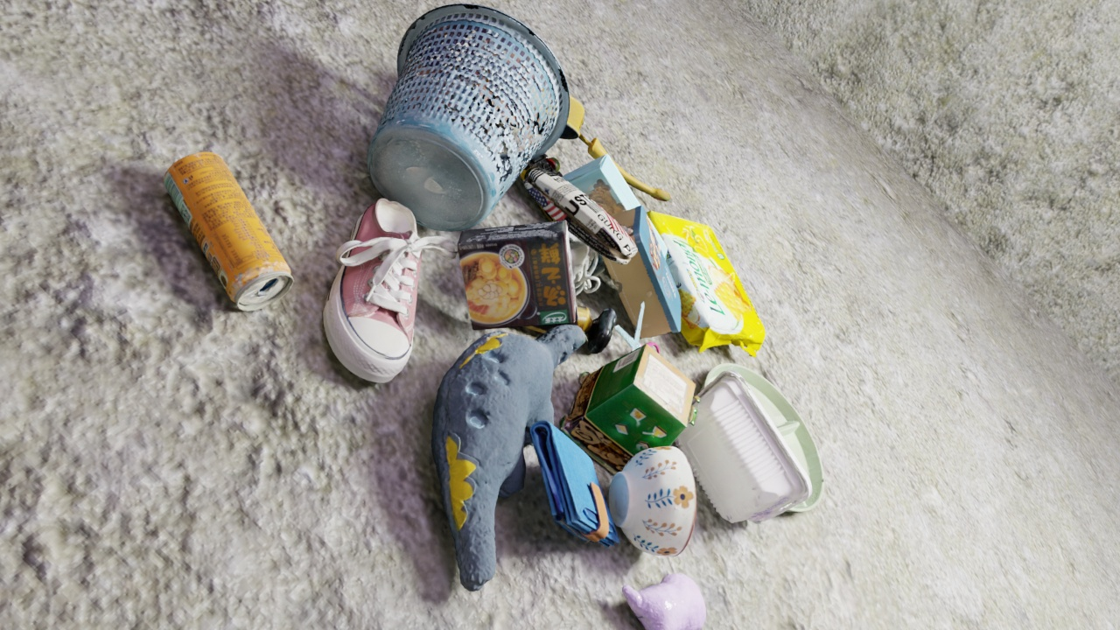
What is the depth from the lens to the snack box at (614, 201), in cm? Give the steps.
Edge pixels: (566, 172), (663, 258)
Physical size across the view ≈ 17.9 cm
Size in pixels = sqrt((663 - 566)^2 + (258 - 172)^2) = 130 px
Focal length ≈ 800 px
Distance = focal length * physical size / size in pixels = 800 * 17.9 / 130 = 110.2 cm
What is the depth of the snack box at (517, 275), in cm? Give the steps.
Edge pixels: (461, 274), (572, 274)
Physical size across the view ≈ 11.8 cm
Size in pixels = 572 - 461 = 111 px
Distance = focal length * physical size / size in pixels = 800 * 11.8 / 111 = 85.0 cm
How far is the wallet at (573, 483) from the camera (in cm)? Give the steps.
Edge pixels: (548, 422), (590, 541)
Physical size across the view ≈ 12.3 cm
Size in pixels = sqrt((590 - 548)^2 + (541 - 422)^2) = 126 px
Distance = focal length * physical size / size in pixels = 800 * 12.3 / 126 = 78.1 cm
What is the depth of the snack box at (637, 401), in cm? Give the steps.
Edge pixels: (673, 365), (590, 455)
Physical size across the view ≈ 13.9 cm
Size in pixels = sqrt((673 - 590)^2 + (455 - 365)^2) = 122 px
Distance = focal length * physical size / size in pixels = 800 * 13.9 / 122 = 91.1 cm
